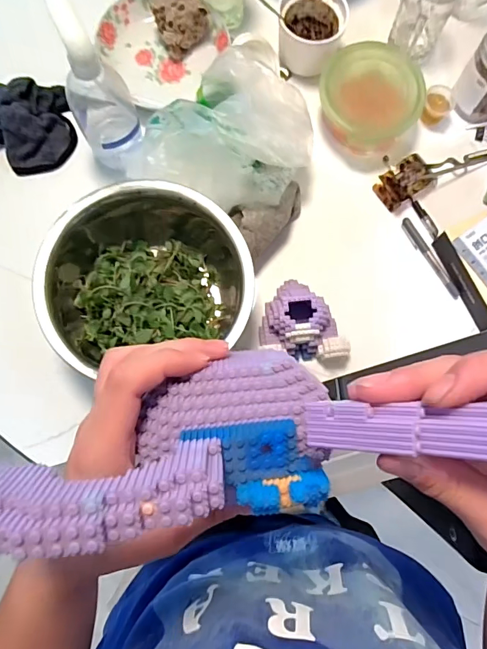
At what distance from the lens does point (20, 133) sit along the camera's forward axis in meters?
0.634

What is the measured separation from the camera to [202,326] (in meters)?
0.580

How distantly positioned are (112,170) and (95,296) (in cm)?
22.1

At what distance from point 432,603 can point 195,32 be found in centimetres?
77.8

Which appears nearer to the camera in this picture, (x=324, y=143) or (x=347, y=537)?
(x=347, y=537)

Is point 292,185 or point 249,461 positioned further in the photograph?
point 292,185

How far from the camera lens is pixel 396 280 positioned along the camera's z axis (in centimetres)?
65.8

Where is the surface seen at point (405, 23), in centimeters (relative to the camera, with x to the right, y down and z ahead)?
(24.2, -44.1, 66.5)

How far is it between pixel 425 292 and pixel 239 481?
0.533 metres

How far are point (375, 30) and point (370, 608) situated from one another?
809 mm

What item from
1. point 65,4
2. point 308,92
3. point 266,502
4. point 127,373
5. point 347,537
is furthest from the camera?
point 308,92

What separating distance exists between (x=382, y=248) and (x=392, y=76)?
24.0cm

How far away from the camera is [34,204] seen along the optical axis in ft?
2.104

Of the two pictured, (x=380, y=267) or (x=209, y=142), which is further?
(x=380, y=267)

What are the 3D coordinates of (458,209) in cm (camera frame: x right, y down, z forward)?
(33.0, -17.2, 65.3)

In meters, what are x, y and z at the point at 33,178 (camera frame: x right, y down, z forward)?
(-0.300, -0.205, 0.649)

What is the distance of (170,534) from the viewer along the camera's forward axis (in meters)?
0.229

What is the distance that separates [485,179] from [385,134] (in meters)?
0.169

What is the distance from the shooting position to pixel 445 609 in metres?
0.355

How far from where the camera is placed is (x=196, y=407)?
22.0 centimetres

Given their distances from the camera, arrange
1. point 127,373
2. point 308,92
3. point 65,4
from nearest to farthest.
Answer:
point 127,373, point 65,4, point 308,92

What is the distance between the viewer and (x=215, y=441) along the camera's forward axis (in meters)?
0.196

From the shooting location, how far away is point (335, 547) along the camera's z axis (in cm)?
35.7
